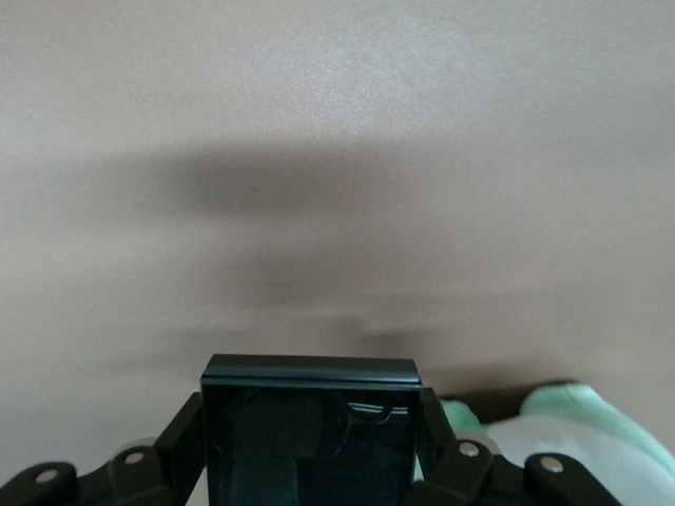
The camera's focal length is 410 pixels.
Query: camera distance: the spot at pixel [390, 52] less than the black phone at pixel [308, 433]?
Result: no
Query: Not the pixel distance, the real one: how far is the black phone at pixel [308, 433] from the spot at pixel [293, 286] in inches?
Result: about 2.9 inches
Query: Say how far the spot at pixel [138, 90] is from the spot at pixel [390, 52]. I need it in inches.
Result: about 4.2 inches
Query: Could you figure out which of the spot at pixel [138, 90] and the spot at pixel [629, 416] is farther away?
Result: the spot at pixel [629, 416]
